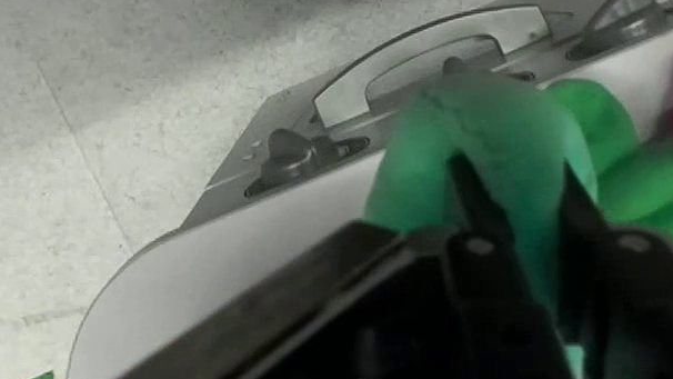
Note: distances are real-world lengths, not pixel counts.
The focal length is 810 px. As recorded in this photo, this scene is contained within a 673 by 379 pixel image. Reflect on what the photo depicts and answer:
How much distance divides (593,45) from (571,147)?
171 millimetres

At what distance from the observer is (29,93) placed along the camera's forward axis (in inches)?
29.79

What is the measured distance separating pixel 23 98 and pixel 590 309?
713mm

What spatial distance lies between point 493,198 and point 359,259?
0.039 m

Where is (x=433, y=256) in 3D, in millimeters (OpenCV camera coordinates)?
(15, 10, 128)

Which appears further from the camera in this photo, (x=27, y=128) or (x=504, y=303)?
(x=27, y=128)

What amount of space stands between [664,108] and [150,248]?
20.0 cm

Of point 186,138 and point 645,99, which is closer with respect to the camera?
point 645,99

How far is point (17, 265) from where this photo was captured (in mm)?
802

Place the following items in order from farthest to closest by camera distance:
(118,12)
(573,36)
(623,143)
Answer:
(118,12), (573,36), (623,143)

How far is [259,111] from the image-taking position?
2.345 feet

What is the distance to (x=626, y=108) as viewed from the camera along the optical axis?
294mm

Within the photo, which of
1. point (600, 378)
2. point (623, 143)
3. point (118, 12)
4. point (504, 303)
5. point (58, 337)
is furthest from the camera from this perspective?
point (58, 337)

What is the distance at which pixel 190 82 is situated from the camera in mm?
749

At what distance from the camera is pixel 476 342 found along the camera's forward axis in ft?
0.328

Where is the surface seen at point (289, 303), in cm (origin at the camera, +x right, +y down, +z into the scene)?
(-0.6, 1.5, 11.3)

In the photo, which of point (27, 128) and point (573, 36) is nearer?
point (573, 36)

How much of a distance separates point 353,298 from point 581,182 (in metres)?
0.064

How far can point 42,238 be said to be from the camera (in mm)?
794

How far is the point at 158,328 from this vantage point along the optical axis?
323 millimetres

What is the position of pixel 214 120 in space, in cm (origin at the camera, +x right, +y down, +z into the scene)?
(-11.2, -6.4, 75.7)

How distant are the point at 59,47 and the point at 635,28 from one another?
22.54 inches

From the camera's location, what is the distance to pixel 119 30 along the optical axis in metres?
0.739
